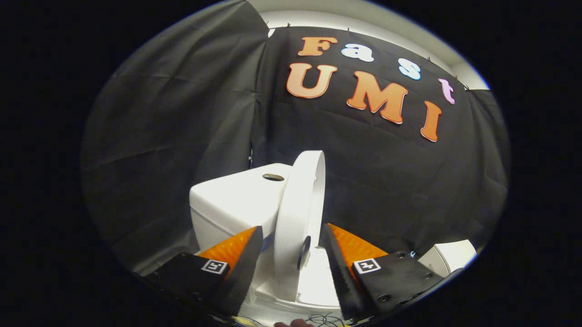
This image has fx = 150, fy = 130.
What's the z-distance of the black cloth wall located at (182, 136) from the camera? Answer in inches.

~27.5 inches

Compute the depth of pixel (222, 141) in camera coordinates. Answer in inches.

~38.7 inches

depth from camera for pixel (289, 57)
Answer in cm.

~96.1 centimeters

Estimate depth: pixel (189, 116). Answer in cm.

~68.9 centimeters

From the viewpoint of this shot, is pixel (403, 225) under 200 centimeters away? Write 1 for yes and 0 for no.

1

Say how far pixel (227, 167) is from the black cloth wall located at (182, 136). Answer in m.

~0.487 meters

